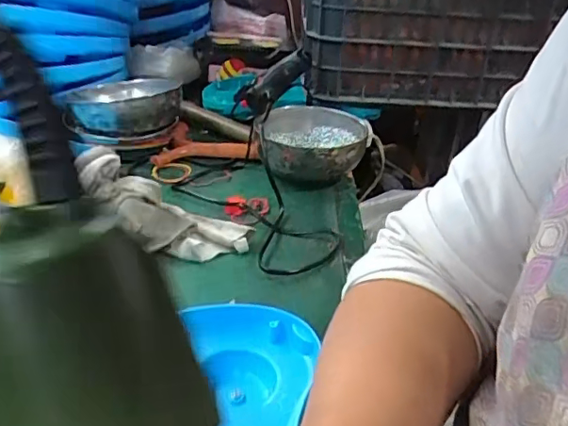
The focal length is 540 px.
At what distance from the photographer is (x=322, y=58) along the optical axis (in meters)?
0.74

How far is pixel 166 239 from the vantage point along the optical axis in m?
0.53

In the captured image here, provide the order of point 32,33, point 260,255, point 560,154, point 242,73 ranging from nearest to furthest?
point 560,154
point 260,255
point 32,33
point 242,73

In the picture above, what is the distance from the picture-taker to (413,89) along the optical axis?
744mm

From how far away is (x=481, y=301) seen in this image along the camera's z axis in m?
0.31

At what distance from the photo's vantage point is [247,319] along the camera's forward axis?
397mm

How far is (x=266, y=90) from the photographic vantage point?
0.68m

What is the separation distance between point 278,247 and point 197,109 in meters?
0.29

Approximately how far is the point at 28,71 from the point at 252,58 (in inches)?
13.03

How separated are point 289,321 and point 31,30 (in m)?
0.49

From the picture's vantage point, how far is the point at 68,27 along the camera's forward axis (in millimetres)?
675

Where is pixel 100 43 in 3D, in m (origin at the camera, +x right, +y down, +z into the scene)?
(-0.240, -0.221, 0.715)

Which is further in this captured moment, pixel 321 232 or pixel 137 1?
pixel 137 1

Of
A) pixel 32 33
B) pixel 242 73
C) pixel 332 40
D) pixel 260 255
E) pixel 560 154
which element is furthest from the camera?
pixel 242 73

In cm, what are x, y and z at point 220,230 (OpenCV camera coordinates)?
(-6.6, 1.8, 56.3)

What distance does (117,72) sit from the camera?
738 millimetres

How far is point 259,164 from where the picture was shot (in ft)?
2.35

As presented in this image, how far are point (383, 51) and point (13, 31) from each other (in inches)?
17.72

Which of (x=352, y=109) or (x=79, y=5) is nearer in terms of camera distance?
(x=79, y=5)

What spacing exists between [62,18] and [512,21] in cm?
56.0

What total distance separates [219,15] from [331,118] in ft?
1.13

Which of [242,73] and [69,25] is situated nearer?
[69,25]

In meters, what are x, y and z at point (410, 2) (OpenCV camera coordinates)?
(0.156, -0.260, 0.661)
